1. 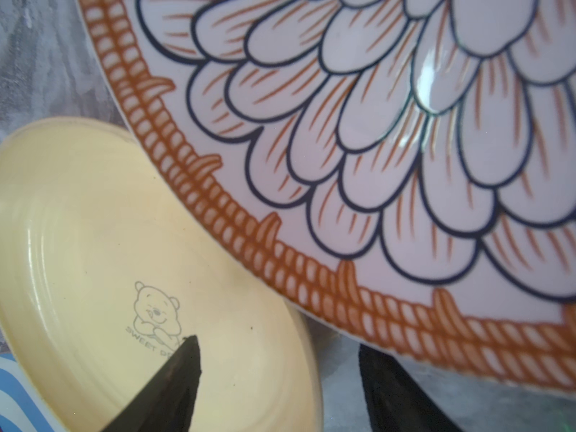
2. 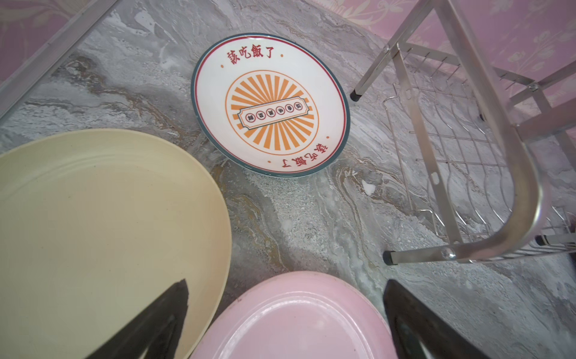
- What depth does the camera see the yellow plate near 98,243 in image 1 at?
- roughly 13.1 cm
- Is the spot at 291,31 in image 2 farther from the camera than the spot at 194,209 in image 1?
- yes
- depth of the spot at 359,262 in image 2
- roughly 23.4 cm
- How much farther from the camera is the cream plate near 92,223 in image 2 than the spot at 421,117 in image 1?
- 9.3 cm
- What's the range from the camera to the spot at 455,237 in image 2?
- roughly 18.0 cm
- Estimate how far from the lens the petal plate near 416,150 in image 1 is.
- roughly 7.5 cm
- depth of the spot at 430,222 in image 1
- roughly 7.2 cm
